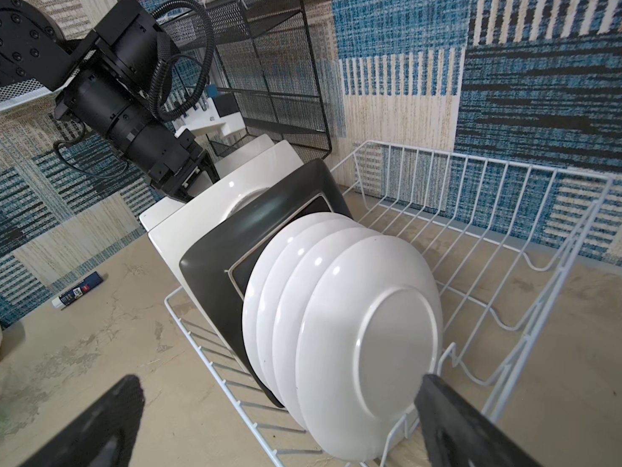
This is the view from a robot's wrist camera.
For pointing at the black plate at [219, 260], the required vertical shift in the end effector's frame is down.
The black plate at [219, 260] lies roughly 19.1 centimetres from the fingertips.
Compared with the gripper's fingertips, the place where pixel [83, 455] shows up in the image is lower.
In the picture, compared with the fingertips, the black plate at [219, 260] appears higher.
